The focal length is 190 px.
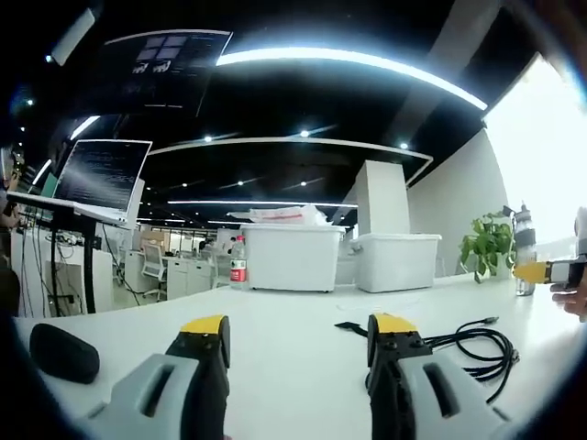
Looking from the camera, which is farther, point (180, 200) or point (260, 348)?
point (180, 200)

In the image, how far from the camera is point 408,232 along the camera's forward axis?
2.699 metres

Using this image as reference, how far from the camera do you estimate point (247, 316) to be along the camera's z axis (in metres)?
0.362

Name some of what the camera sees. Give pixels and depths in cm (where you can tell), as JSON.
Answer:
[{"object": "white desk", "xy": [293, 344], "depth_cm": 24.1}, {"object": "small black strap", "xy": [351, 326], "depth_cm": 30.7}, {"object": "monitor", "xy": [103, 174]}, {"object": "small red-labelled bottle", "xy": [238, 265], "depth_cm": 71.9}]

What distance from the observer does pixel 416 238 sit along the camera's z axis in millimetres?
686

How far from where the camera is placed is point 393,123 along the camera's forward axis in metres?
2.325

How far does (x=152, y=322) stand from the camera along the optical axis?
0.217 meters

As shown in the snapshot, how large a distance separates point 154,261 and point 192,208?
321.0 centimetres

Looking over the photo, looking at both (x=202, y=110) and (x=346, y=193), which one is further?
(x=346, y=193)

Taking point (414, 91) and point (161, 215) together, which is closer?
point (414, 91)

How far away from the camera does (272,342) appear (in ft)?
0.798

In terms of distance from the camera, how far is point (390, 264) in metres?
0.688

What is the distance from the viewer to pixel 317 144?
3076 millimetres

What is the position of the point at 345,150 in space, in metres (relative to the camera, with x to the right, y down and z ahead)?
(0.806, -1.288, 3.199)

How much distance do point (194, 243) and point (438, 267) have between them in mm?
5738

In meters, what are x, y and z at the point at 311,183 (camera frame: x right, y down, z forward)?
(0.267, -0.918, 4.422)

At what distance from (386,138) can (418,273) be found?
270.3cm

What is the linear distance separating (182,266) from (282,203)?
3336 millimetres
